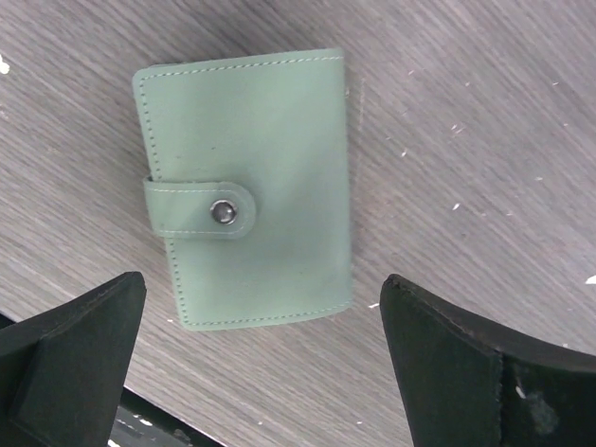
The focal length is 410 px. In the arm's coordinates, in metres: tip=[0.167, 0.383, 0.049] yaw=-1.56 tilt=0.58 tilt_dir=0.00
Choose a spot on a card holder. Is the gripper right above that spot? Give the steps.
Card holder: at (243, 116)
Spot straight below the gripper: (259, 264)
Offset right in the picture ≈ -0.004 m
Offset up in the picture ≈ 0.057 m
Picture right, in the arm's axes = (cos(yaw), sin(yaw)) = (cos(-1.56), sin(-1.56)) = (0.011, -1.000)
Picture up, in the arm's axes = (-sin(yaw), cos(yaw)) = (1.000, 0.011)
Move = offset right × picture right + offset up × picture up = -0.004 × (0.011, -1.000) + 0.057 × (1.000, 0.011) = (0.057, 0.005) m
New position = tip + move = (0.167, 0.383) + (0.057, 0.005) = (0.224, 0.388) m
Distance to move = √(0.057² + 0.005²) = 0.057 m
Lined up (within 0.02 m)? 0.057 ≥ 0.02, so no
